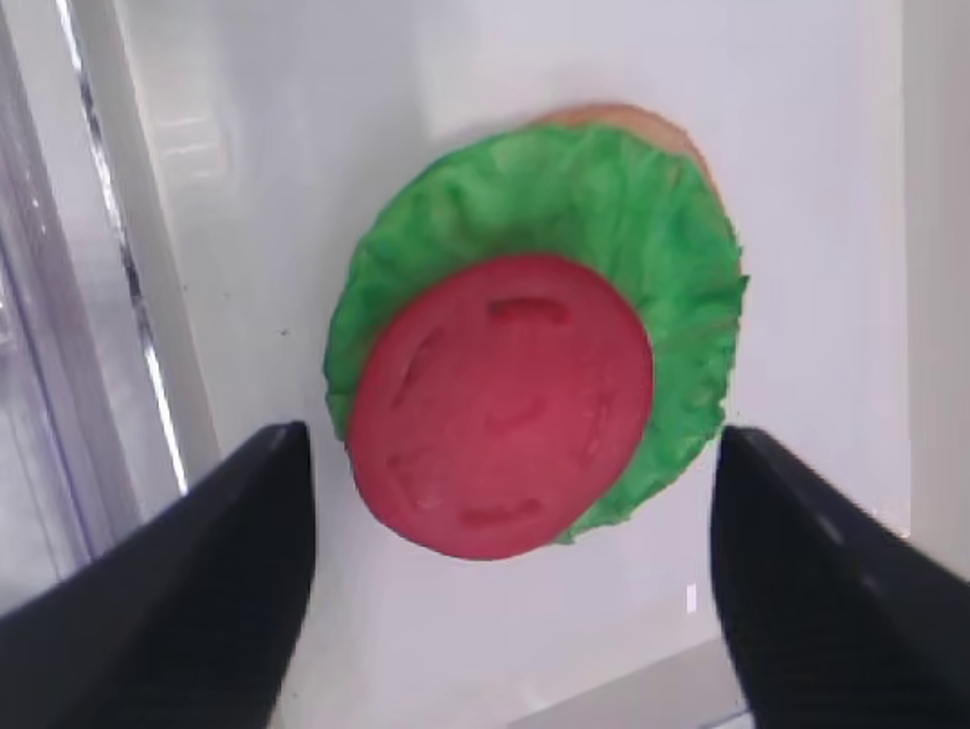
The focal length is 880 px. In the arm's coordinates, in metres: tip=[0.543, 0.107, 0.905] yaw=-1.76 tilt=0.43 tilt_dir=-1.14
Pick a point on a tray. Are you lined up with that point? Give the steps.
Tray: pixel (471, 8)
Spot straight below the gripper: (363, 322)
Error right in the picture ≈ 0.032 m
Error up in the picture ≈ 0.076 m
Picture right, in the arm's axes = (cos(yaw), sin(yaw)) = (cos(-1.76), sin(-1.76)) = (-0.188, -0.982)
Picture up, in the arm's axes = (-sin(yaw), cos(yaw)) = (0.982, -0.188)
Move = error right * picture right + error up * picture up = 0.032 * (-0.188, -0.982) + 0.076 * (0.982, -0.188) = (0.069, -0.046) m
New position = tip + move = (0.543, 0.107) + (0.069, -0.046) = (0.612, 0.061) m
Length of the move = sqrt(0.069^2 + (-0.046)^2) = 0.083 m
Lined up (within 0.02 m)? 0.083 >= 0.02, so no
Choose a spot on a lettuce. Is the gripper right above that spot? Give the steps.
Lettuce: pixel (651, 222)
Spot straight below the gripper: (363, 322)
Error right in the picture ≈ 0.077 m
Error up in the picture ≈ 0.021 m
Picture right, in the arm's axes = (cos(yaw), sin(yaw)) = (cos(-1.76), sin(-1.76)) = (-0.188, -0.982)
Picture up, in the arm's axes = (-sin(yaw), cos(yaw)) = (0.982, -0.188)
Move = error right * picture right + error up * picture up = 0.077 * (-0.188, -0.982) + 0.021 * (0.982, -0.188) = (0.006, -0.080) m
New position = tip + move = (0.543, 0.107) + (0.006, -0.080) = (0.549, 0.027) m
Length of the move = sqrt(0.006^2 + (-0.080)^2) = 0.080 m
Lined up (within 0.02 m)? 0.080 >= 0.02, so no
